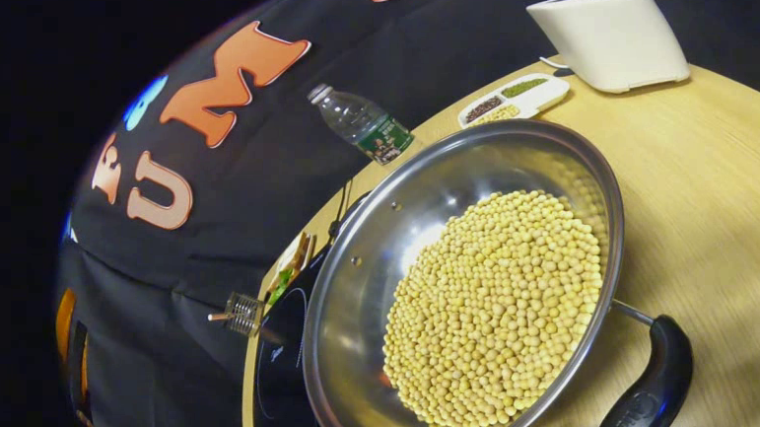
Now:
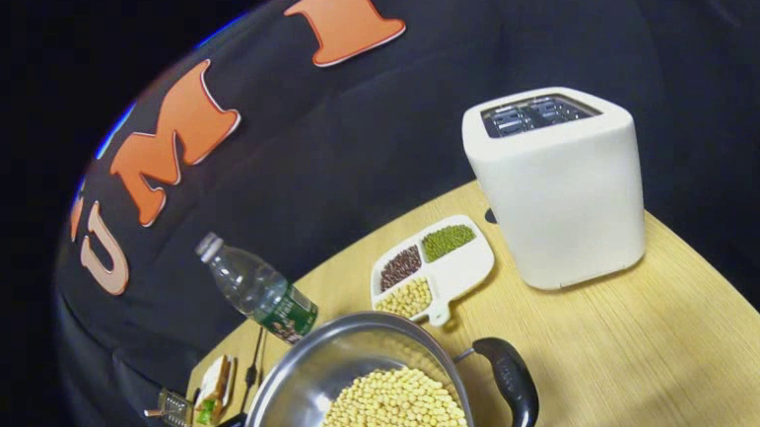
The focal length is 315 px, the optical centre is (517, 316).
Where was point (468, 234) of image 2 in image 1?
[542, 80]
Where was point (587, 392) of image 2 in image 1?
[668, 140]
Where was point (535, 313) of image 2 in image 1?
[615, 109]
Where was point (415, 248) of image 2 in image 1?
[495, 97]
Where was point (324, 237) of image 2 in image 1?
[401, 120]
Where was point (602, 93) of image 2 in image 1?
out of view
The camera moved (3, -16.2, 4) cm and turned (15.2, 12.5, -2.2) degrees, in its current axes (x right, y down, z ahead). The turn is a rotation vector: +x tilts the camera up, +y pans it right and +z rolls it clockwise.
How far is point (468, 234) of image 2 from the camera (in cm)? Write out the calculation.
Same point in image 1: (542, 80)
Lens distortion: too large to triangulate
Estimated depth ≈ 36.3 cm
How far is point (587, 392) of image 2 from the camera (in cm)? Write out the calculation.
Same point in image 1: (668, 140)
Lens distortion: too large to triangulate
Estimated depth ≈ 21.6 cm
